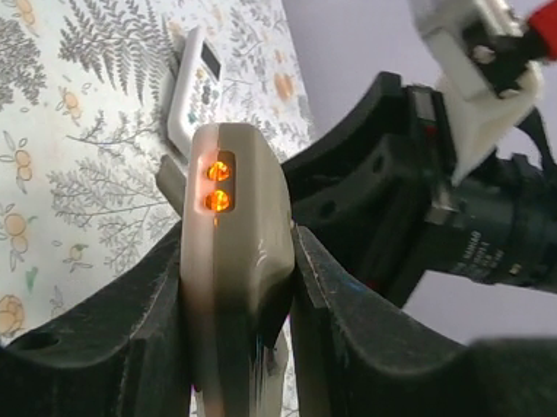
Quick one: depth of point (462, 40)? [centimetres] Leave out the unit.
19.0

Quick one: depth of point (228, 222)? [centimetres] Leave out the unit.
10.9

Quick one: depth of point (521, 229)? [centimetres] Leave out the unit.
24.6

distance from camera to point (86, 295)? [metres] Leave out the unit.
0.309

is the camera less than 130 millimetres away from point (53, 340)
yes

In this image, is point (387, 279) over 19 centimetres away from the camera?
yes

